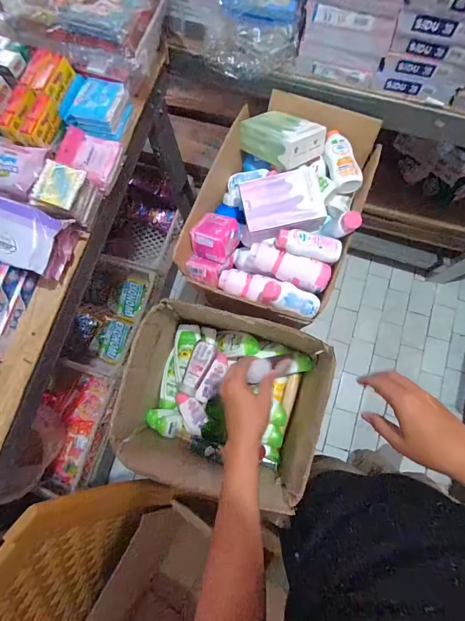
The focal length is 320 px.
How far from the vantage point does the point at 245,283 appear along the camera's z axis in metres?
0.642

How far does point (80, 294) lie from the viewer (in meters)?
1.222

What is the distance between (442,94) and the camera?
644 mm

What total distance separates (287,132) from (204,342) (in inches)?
19.12

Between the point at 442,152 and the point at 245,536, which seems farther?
the point at 442,152

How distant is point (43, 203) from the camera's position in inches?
21.64

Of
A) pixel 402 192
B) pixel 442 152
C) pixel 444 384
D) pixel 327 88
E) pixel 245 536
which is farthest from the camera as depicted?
pixel 444 384

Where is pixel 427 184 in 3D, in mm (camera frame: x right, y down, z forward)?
(646, -416, 1057)

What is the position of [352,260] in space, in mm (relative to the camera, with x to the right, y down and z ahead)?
(521, -216, 1378)

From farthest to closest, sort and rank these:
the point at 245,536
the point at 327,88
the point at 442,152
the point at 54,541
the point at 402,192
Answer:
1. the point at 402,192
2. the point at 442,152
3. the point at 327,88
4. the point at 54,541
5. the point at 245,536

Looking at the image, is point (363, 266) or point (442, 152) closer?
point (442, 152)

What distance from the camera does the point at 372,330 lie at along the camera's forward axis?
1.348m

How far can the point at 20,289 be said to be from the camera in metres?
0.561

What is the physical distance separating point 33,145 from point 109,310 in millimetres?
729

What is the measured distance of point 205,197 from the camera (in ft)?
2.185

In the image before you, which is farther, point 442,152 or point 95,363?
point 95,363

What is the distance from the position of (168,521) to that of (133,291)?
78.7 cm

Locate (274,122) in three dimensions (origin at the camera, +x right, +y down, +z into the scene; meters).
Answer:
(0.088, -0.392, 0.664)

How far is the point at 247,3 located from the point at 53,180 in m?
0.500

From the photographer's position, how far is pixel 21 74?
590 mm

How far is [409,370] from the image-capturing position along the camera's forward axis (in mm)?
1303

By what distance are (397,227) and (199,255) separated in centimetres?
94.3

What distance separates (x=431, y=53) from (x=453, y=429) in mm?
659
